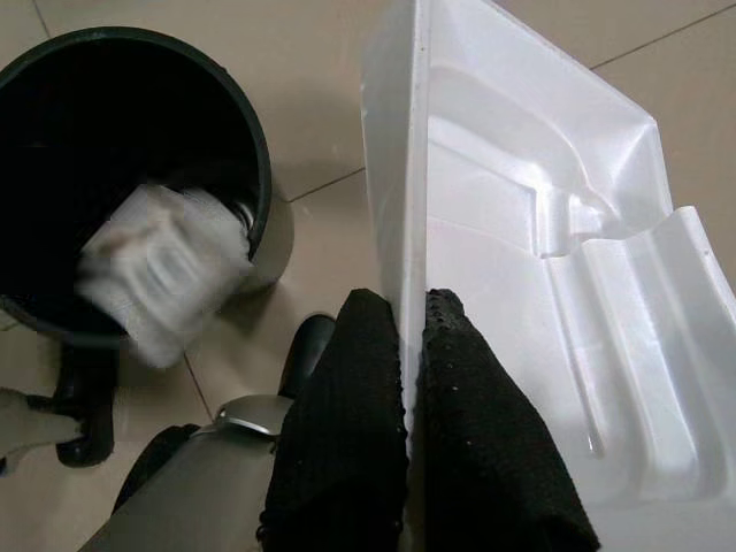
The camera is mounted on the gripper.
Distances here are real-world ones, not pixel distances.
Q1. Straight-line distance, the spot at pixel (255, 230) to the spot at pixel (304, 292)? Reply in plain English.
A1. About 0.219 m apart.

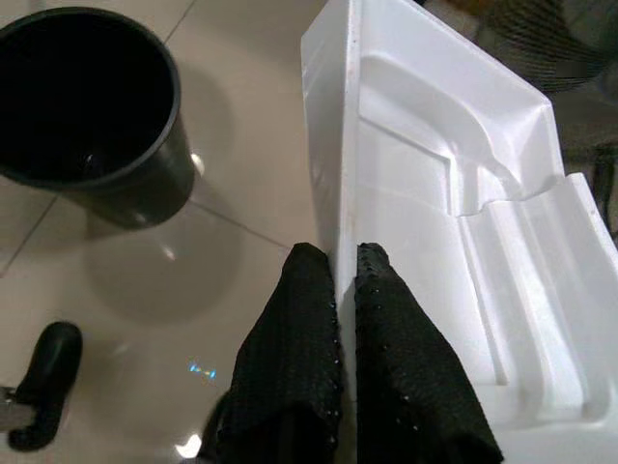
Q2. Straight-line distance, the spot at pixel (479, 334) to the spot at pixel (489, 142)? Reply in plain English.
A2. About 0.103 m apart.

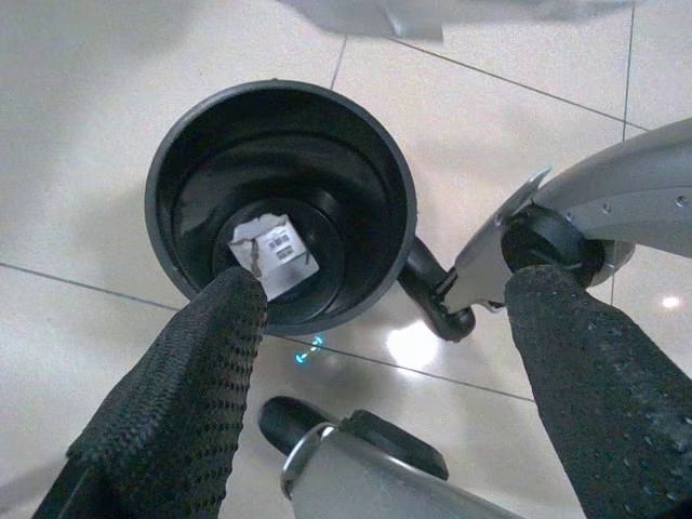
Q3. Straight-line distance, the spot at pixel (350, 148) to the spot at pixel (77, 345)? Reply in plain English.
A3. About 0.431 m apart.

